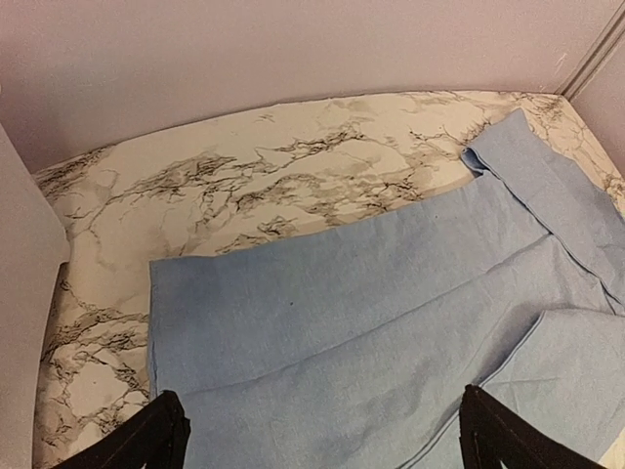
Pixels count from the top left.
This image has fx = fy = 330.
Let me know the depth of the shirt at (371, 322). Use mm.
255
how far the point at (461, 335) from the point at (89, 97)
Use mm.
404
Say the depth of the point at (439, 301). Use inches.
10.6
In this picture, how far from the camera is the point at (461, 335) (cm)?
25.8
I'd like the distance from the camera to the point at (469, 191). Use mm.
330
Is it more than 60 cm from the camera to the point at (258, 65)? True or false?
False
